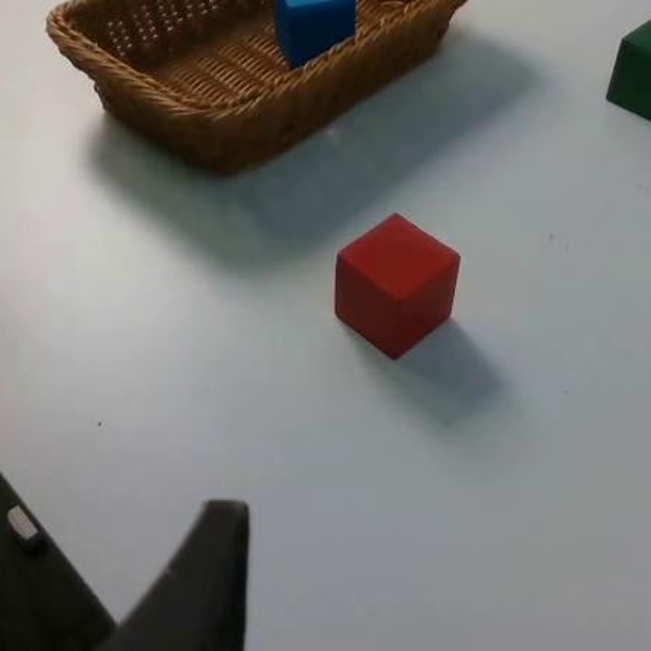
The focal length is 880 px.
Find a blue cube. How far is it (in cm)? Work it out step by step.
Position in the image: (316, 0)
Endpoints: (275, 22), (355, 9)
Apparent span = sqrt((355 - 275)**2 + (22 - 9)**2) = 81 px
Actual span ~ 6.0 cm
Distance = focal length * actual span / apparent span = 880 * 6.0 / 81 = 65.2 cm
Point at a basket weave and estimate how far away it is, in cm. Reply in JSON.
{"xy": [173, 39], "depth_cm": 69.5}
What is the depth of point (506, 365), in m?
0.495
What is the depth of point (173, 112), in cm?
54.5
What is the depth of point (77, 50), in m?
0.597
